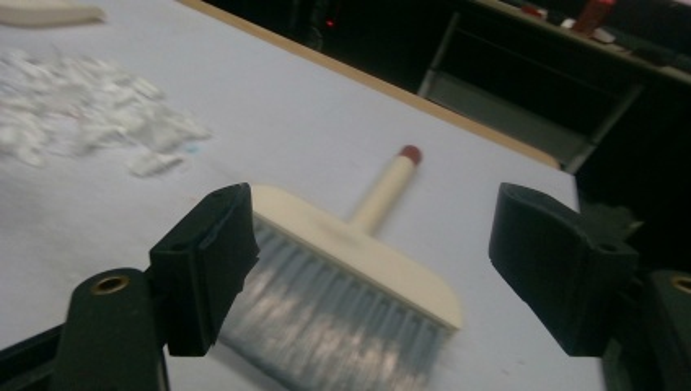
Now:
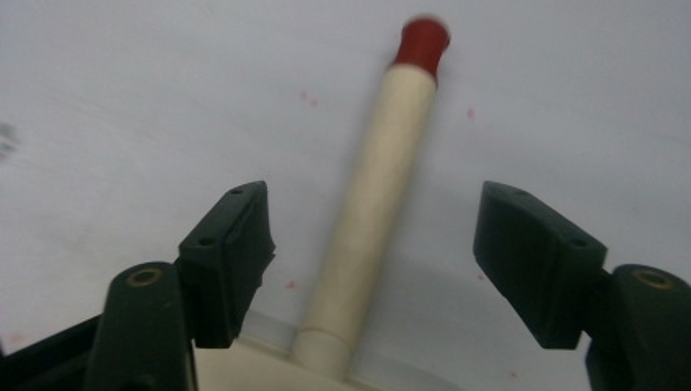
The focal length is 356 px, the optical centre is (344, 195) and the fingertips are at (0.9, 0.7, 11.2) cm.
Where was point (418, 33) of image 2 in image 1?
[410, 147]
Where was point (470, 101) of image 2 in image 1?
[428, 186]
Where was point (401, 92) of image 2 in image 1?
[400, 165]
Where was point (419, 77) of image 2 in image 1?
[409, 162]
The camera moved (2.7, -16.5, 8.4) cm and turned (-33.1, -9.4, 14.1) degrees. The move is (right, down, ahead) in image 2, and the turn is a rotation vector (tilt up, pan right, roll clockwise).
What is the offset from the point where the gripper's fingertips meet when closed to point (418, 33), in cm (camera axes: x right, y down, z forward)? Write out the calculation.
Same point in image 1: (410, 147)
Lens distortion: small
With the camera's turn undone = (410, 147) rotated by (33.1, 9.4, -14.1) degrees = (456, -154)
Parallax in y = -154 - 33 = -187 px
Pixels from centre = -154 - 195 = -349 px
Depth = (focal length · move down - pixels from centre · move ahead) / parallax = (356 · (-16.5) - (-349) · 8.4) / (-187) = (-5874 - (-2931.6)) / (-187) = -2942.4 / (-187) = 15.7 cm
Right of the camera = (x - centre x) · depth / focal length = (418 - 344) · 15.7 / 356 = 3.3 cm
Down from the camera = (y - centre y) · depth / focal length = (33 - 195) · 15.7 / 356 = -7.1 cm
Offset = (right, down, depth) - fingertips = (3.3, -7.1, 15.7) - (0.9, 0.7, 11.2) = (2.4, -7.8, 4.5) cm
If I closed now, would that point be between the fingertips? no
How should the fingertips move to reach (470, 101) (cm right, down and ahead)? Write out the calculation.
Same point in image 1: (428, 186)
Lens distortion: small
With the camera's turn undone = (428, 186) rotated by (33.1, 9.4, -14.1) degrees = (486, -96)
Parallax in y = -96 - 101 = -197 px
Pixels from centre = -96 - 195 = -291 px
Depth = (focal length · move down - pixels from centre · move ahead) / parallax = (356 · (-16.5) - (-291) · 8.4) / (-197) = (-5874 - (-2444.4)) / (-197) = -3429.6 / (-197) = 17.4 cm
Right of the camera = (x - centre x) · depth / focal length = (470 - 344) · 17.4 / 356 = 6.2 cm
Down from the camera = (y - centre y) · depth / focal length = (101 - 195) · 17.4 / 356 = -4.6 cm
Offset = (right, down, depth) - fingertips = (6.2, -4.6, 17.4) - (0.9, 0.7, 11.2) = (5.3, -5.3, 6.2) cm
If I closed now, would that point be between the fingertips? no
